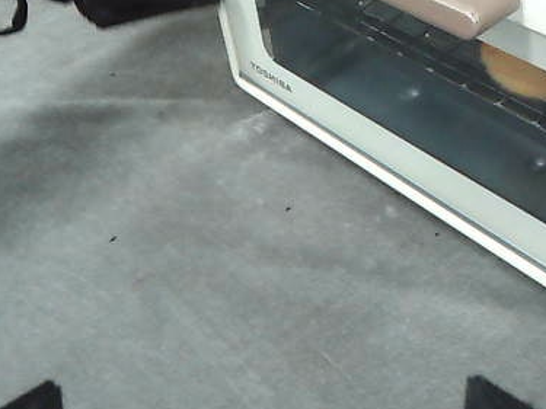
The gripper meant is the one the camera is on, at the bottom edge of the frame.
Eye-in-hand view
Prompt: need to line up on the handle at (463, 3), how much each way
A. left: 7.3 centimeters; up: 6.6 centimeters
B. left: 7.3 centimeters; down: 6.6 centimeters
C. right: 7.3 centimeters; down: 6.6 centimeters
D. right: 7.3 centimeters; up: 6.6 centimeters
Response: D. right: 7.3 centimeters; up: 6.6 centimeters

Prompt: Along the approach axis only, how far from the fingertips to the handle at (463, 3)?
A. 3.8 centimeters
B. 15.1 centimeters
C. 7.6 centimeters
D. 1.9 centimeters
Response: B. 15.1 centimeters

